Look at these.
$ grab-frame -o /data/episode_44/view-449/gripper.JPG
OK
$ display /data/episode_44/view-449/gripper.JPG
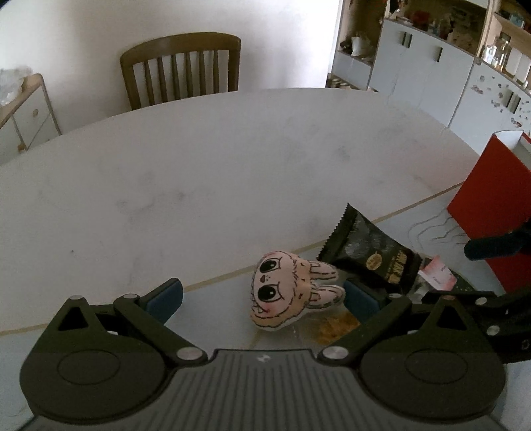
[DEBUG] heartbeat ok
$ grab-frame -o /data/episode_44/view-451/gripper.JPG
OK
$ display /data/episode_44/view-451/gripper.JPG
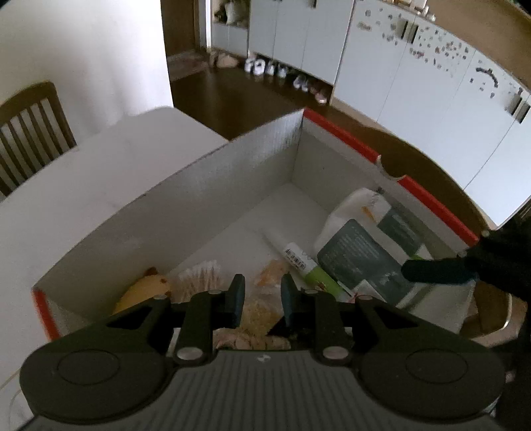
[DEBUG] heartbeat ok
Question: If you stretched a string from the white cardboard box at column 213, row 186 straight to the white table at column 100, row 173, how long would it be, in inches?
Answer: 8.4

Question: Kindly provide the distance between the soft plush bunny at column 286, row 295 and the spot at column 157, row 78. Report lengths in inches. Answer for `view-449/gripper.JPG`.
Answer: 38.3

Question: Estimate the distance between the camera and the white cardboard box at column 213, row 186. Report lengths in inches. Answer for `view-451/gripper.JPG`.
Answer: 7.8

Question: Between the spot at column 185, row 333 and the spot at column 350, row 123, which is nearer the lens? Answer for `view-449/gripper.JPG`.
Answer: spot at column 185, row 333

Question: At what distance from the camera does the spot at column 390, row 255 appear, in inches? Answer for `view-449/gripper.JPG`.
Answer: 6.0

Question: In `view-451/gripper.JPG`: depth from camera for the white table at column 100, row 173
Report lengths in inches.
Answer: 11.4

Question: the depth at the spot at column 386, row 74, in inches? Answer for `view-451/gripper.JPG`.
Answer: 49.2

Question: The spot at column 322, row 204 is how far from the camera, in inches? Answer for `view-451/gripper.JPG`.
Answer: 11.0

